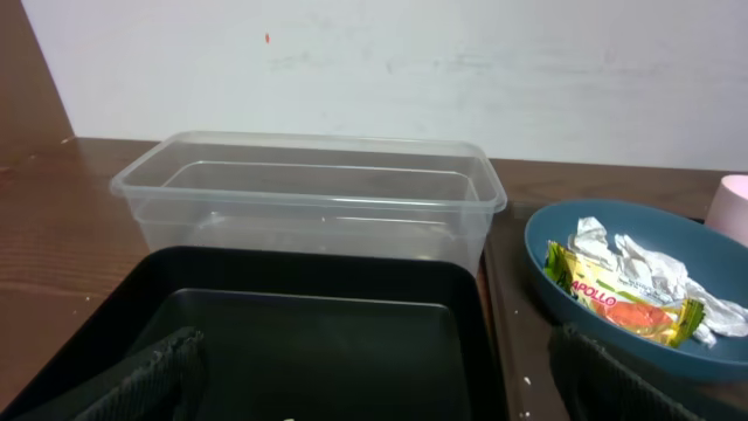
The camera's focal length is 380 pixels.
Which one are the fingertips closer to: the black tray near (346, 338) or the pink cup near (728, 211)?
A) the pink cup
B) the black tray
B
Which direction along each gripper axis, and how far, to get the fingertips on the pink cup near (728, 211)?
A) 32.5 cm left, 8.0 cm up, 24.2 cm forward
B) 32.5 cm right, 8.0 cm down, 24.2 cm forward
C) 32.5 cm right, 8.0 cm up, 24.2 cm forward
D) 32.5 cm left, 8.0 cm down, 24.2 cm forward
B
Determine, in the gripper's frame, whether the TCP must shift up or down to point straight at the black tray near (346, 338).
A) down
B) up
A
